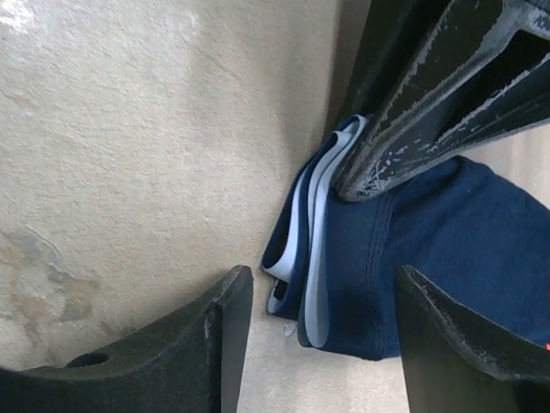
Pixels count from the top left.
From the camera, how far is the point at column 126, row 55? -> About 129 millimetres from the camera.
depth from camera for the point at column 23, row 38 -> About 116 millimetres.
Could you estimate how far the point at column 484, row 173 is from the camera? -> 208 millimetres or so.
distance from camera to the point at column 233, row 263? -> Approximately 153 millimetres.
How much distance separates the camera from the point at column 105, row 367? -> It's about 71 millimetres away.
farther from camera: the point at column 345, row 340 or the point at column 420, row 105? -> the point at column 345, row 340
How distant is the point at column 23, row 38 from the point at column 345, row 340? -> roughly 130 millimetres
